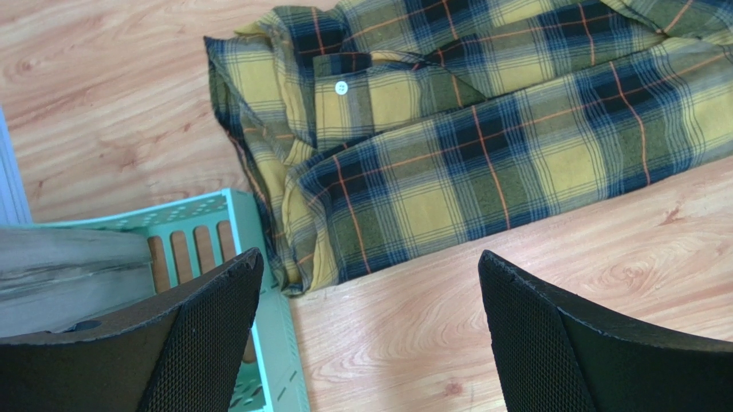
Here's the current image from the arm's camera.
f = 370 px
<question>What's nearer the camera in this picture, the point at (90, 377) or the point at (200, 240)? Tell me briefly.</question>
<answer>The point at (90, 377).</answer>
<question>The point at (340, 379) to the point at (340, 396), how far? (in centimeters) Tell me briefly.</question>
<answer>Somewhere around 1.6 cm.</answer>
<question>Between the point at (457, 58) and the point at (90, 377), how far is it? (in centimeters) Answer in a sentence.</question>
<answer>The distance is about 35.7 cm.</answer>
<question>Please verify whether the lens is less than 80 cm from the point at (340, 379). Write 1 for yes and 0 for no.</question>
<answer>1</answer>
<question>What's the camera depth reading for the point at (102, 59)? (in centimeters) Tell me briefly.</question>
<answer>Depth: 37.7 cm.</answer>
